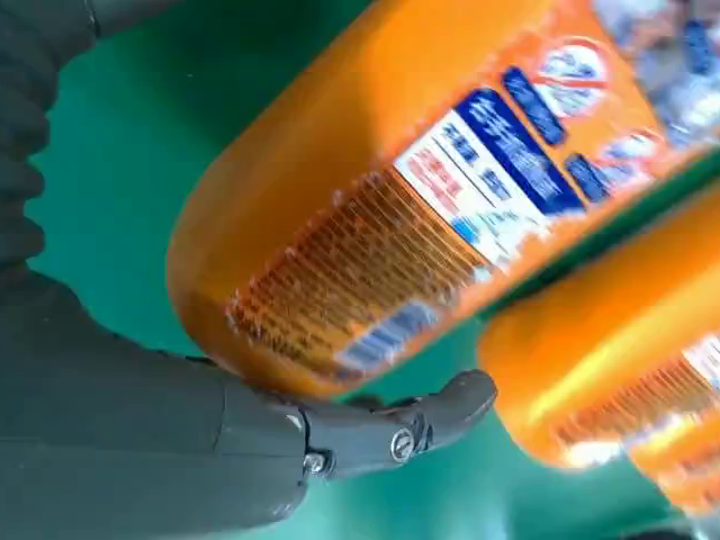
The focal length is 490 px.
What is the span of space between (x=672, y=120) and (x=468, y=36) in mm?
48

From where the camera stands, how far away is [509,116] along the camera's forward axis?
0.339ft

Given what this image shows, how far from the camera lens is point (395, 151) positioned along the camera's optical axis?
10.9 cm

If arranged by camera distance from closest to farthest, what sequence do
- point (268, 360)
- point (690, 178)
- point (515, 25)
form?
point (515, 25) < point (268, 360) < point (690, 178)

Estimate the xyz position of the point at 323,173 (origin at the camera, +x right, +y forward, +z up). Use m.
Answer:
(-0.008, 0.113, 0.022)

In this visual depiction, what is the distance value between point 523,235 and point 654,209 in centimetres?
12.1

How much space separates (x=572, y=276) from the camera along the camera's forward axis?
0.216m

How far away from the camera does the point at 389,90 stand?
10.5cm

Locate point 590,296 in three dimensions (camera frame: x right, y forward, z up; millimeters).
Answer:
(95, 196, -11)

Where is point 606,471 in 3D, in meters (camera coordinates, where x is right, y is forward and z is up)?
(0.234, 0.449, -0.191)

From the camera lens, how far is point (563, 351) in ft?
0.649

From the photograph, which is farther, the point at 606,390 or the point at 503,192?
the point at 606,390

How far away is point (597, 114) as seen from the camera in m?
0.102

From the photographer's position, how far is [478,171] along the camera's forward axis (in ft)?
0.359

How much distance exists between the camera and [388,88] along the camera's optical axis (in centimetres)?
10.5

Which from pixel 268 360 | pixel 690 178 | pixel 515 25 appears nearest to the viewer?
pixel 515 25

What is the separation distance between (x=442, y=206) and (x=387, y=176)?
1.5cm

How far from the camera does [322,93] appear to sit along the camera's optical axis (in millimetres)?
109

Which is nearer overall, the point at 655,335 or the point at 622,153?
the point at 622,153

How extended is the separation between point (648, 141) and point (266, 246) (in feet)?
0.298
